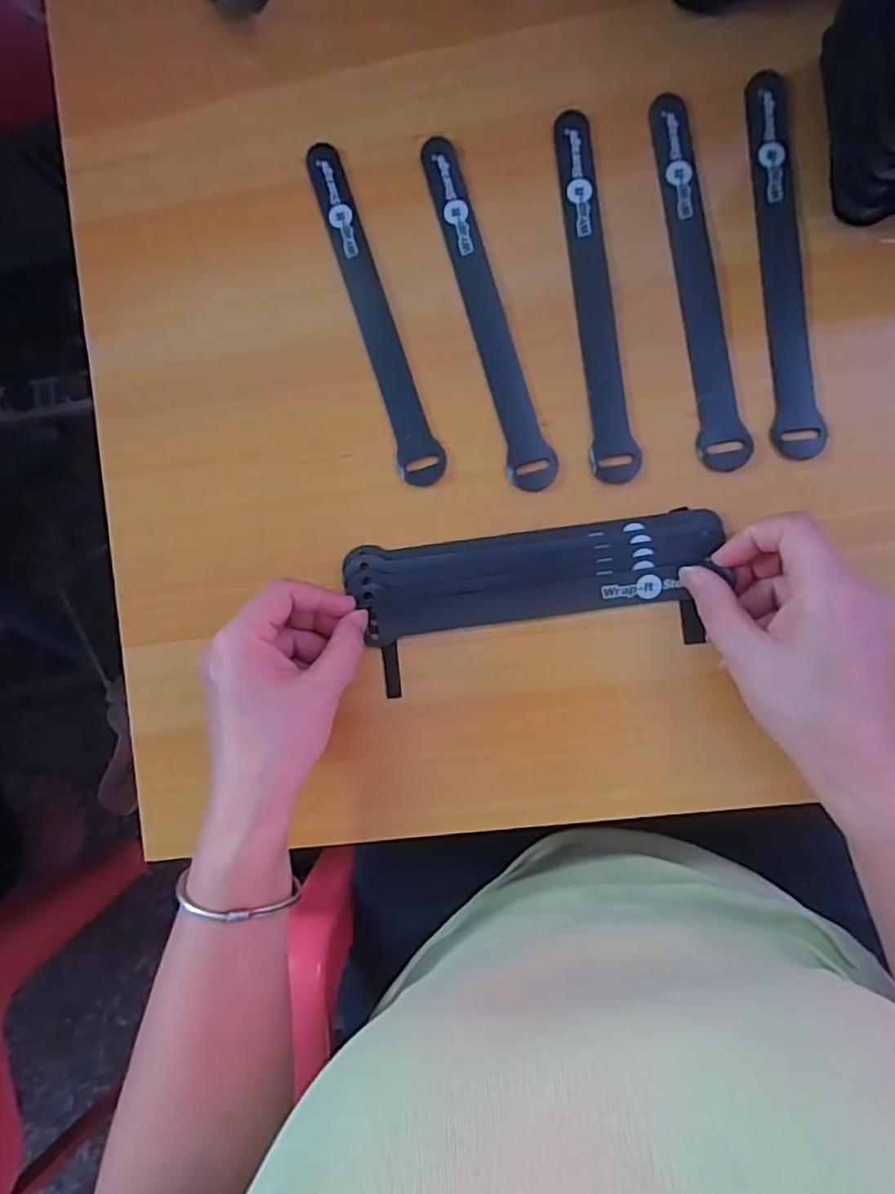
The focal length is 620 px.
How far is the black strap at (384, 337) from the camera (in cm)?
34.9
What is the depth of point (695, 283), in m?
0.330
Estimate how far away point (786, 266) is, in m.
0.325
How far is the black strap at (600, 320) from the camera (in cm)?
33.7
